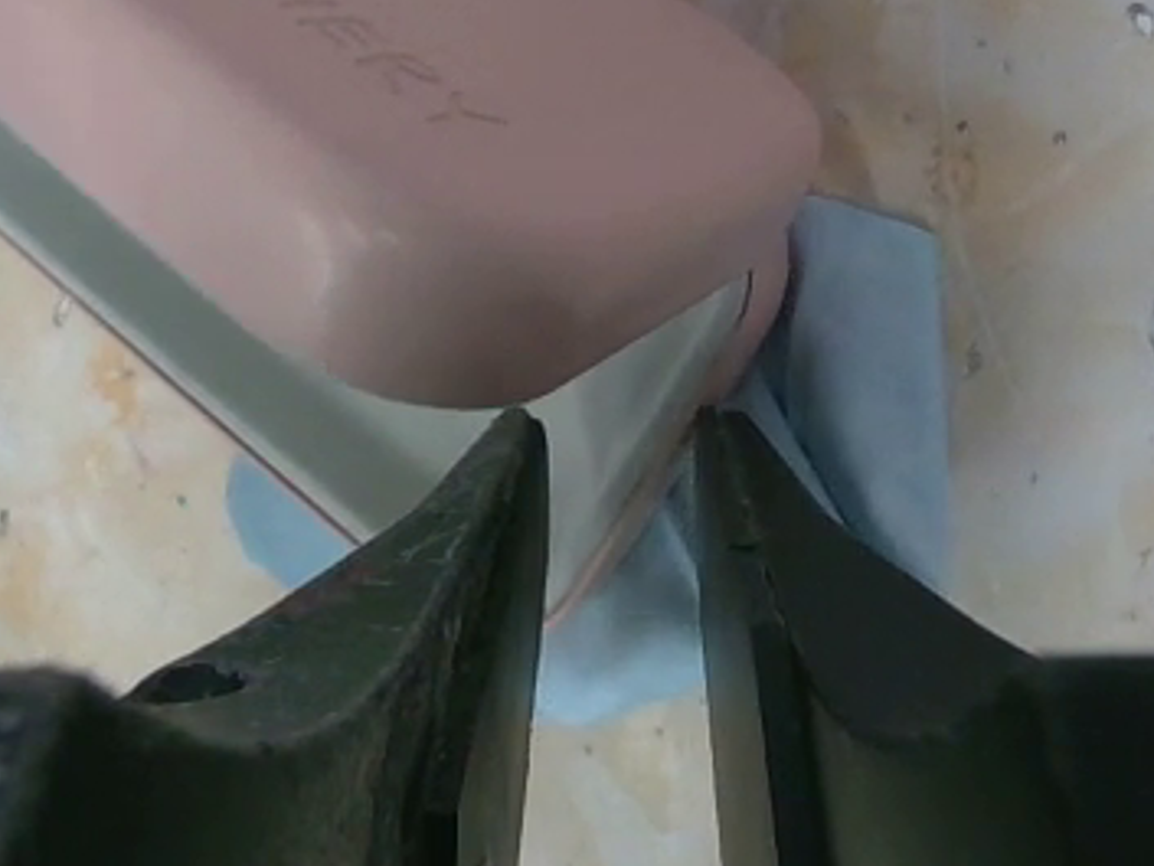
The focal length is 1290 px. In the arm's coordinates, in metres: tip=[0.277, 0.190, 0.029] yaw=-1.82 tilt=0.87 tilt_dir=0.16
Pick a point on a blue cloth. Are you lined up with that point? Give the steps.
Blue cloth: at (845, 380)
Going straight down, the gripper lands at: (650, 422)
Gap right in the picture ≈ 0.021 m
Gap up in the picture ≈ 0.005 m
Picture right, in the arm's axes = (cos(yaw), sin(yaw)) = (cos(-1.82), sin(-1.82)) = (-0.247, -0.969)
Picture up, in the arm's axes = (-sin(yaw), cos(yaw)) = (0.969, -0.247)
Move = gap right × picture right + gap up × picture up = 0.021 × (-0.247, -0.969) + 0.005 × (0.969, -0.247) = (0.000, -0.022) m
Target = tip + move = (0.277, 0.190) + (0.000, -0.022) = (0.277, 0.168) m
Length of the move = √(0.000² + (-0.022)²) = 0.022 m
Lined up (within 0.02 m)? 0.022 ≥ 0.02, so no
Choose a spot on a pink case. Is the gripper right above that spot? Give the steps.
Pink case: at (433, 142)
Going straight down, the gripper lands at: (650, 422)
Gap right in the picture ≈ 0.012 m (measured in the arm's xy plane; from this camera angle, the point appears left of the landing spot)
Gap up in the picture ≈ 0.033 m
Picture right, in the arm's axes = (cos(yaw), sin(yaw)) = (cos(-1.82), sin(-1.82)) = (-0.247, -0.969)
Picture up, in the arm's axes = (-sin(yaw), cos(yaw)) = (0.969, -0.247)
Move = gap right × picture right + gap up × picture up = 0.012 × (-0.247, -0.969) + 0.033 × (0.969, -0.247) = (0.029, -0.020) m
Target = tip + move = (0.277, 0.190) + (0.029, -0.020) = (0.306, 0.170) m
Length of the move = √(0.029² + (-0.020)²) = 0.035 m
Lined up (within 0.02 m)? 0.035 ≥ 0.02, so no
